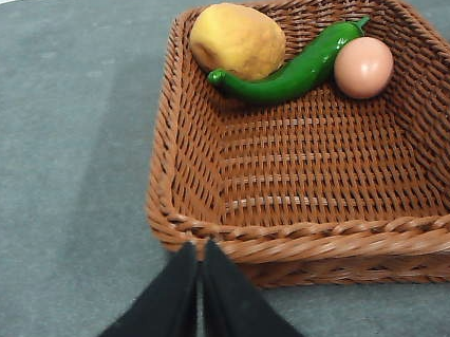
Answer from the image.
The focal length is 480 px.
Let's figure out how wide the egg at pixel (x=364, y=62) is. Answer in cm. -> 4.1 cm
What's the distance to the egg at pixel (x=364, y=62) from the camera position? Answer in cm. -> 35.4 cm
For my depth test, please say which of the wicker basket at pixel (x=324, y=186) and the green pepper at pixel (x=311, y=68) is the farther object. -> the green pepper
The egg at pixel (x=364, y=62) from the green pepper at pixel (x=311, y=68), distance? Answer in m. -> 0.041 m
